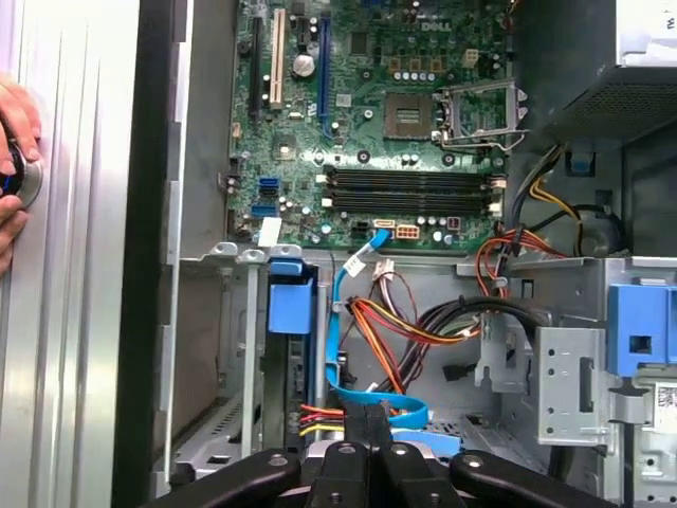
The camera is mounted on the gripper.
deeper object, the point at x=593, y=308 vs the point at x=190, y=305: The point at x=190, y=305
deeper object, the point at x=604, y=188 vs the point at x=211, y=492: The point at x=604, y=188
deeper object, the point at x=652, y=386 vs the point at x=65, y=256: The point at x=65, y=256
